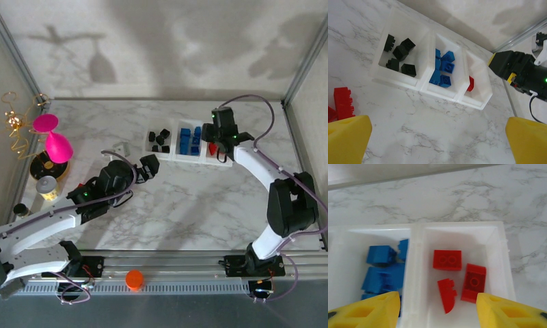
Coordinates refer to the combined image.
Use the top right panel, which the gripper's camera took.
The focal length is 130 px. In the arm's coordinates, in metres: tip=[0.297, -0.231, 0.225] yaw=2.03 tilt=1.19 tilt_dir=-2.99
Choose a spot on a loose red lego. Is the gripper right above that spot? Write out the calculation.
Loose red lego: at (343, 100)
Going straight down, the gripper lands at: (367, 147)
Error right in the image ≈ -0.063 m
Error up in the image ≈ 0.065 m
Image right, in the arm's axes = (cos(yaw), sin(yaw)) = (cos(2.03), sin(2.03)) = (-0.443, 0.896)
Image up, in the arm's axes = (-sin(yaw), cos(yaw)) = (-0.896, -0.443)
Move = error right * image right + error up * image up = -0.063 * (-0.443, 0.896) + 0.065 * (-0.896, -0.443) = (-0.030, -0.085) m
Target = tip + move = (0.297, -0.231) + (-0.030, -0.085) = (0.267, -0.316) m
Length of the move = sqrt((-0.030)^2 + (-0.085)^2) = 0.090 m
Lined up (within 0.02 m)? 0.090 >= 0.02, so no
